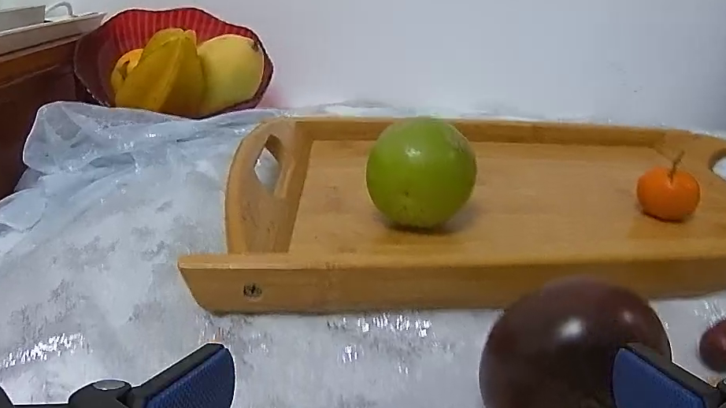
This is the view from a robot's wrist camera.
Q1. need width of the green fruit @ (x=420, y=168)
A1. 5.7 cm.

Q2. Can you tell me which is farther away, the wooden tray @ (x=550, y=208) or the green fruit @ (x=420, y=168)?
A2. The wooden tray.

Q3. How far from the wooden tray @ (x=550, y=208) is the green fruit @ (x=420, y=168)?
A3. 10.5 cm.

